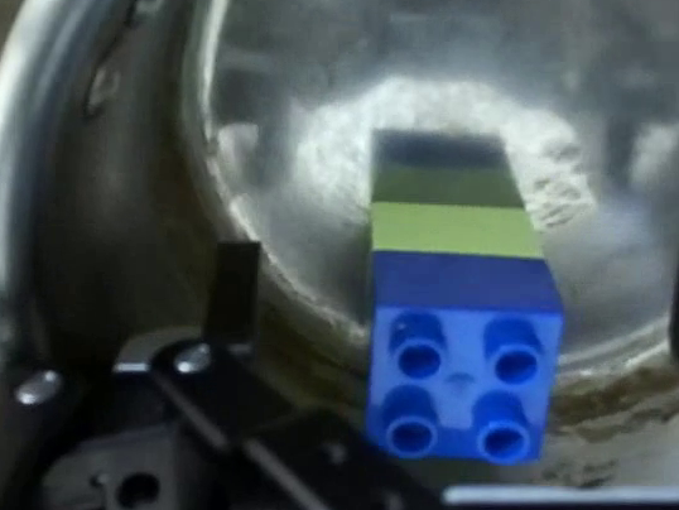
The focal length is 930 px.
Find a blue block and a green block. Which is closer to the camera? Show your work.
Blue block: at (468, 322), depth: about 14.5 cm
Green block: at (413, 227), depth: about 17.1 cm
Compare the depths: 14.5 < 17.1
Closer: blue block
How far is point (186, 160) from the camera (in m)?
0.175
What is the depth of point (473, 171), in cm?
18.3
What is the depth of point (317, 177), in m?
0.184
